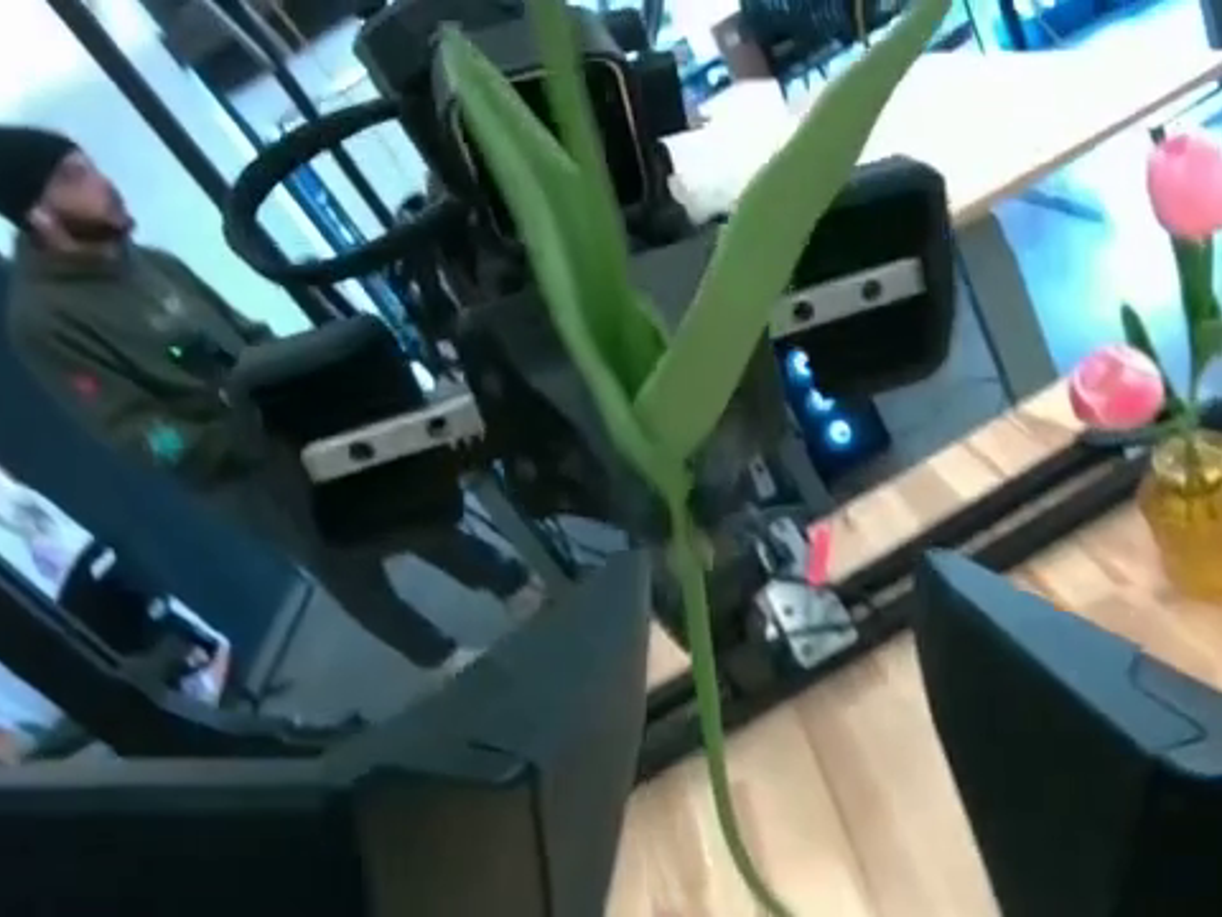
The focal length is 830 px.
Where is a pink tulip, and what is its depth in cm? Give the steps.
Position in the image: (1195, 177)
Opposite edges: (1195, 136), (1195, 240)
Apparent size = 240 - 136 = 104 px
Physical size ≈ 4.1 cm
Distance from the camera = focal length × physical size / apparent size = 830 × 4.1 / 104 = 32.7 cm
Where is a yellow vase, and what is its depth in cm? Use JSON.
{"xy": [1205, 485], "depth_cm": 49.4}
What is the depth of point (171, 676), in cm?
214.2
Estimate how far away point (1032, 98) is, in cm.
157.6
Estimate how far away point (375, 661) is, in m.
2.85
